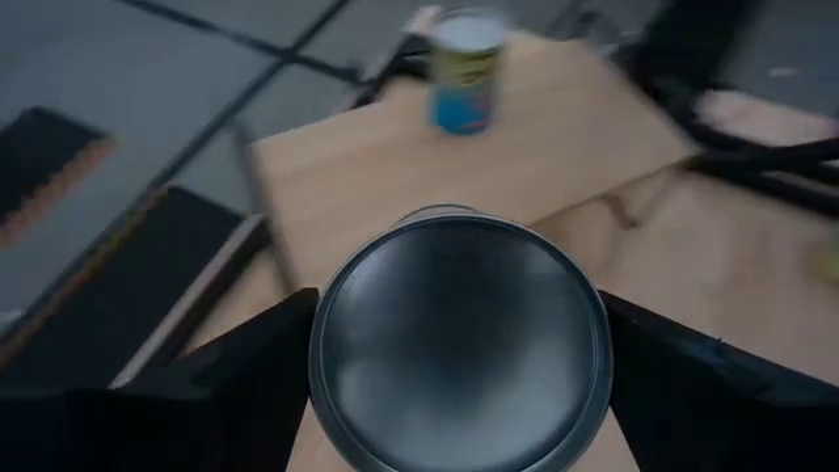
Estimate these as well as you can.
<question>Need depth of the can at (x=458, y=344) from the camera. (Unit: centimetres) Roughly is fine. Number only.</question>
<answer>9</answer>
